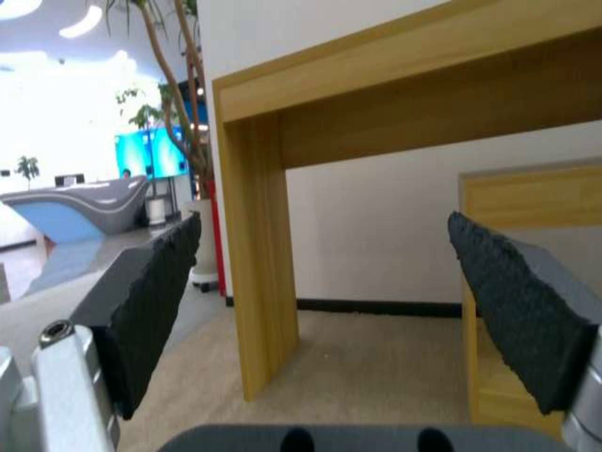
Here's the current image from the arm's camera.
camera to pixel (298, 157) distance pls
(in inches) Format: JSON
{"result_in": 47.1}
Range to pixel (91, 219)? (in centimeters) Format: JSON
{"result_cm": 596.0}
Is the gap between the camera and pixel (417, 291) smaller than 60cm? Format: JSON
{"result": false}
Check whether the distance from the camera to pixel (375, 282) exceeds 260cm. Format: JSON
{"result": false}
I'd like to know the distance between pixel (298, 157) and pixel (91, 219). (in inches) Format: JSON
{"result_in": 248.4}
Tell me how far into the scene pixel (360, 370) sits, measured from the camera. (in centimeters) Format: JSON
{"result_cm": 105.0}
